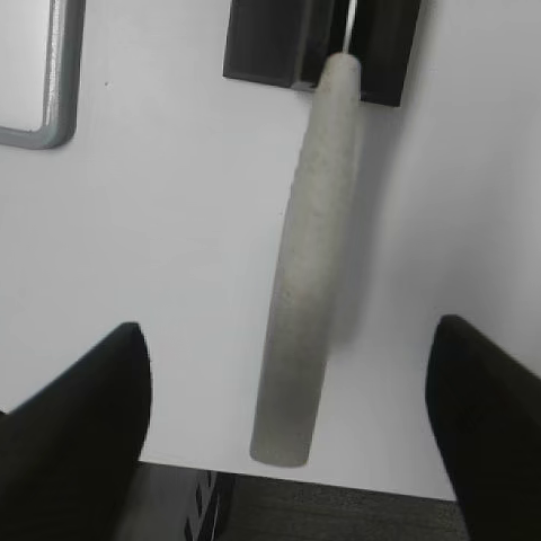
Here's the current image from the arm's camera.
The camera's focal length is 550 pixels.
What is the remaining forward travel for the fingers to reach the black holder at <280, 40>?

14.8cm

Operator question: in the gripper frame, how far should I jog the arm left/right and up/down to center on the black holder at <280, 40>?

left by 0.2cm / up by 5.7cm

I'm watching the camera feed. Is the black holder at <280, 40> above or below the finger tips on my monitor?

above

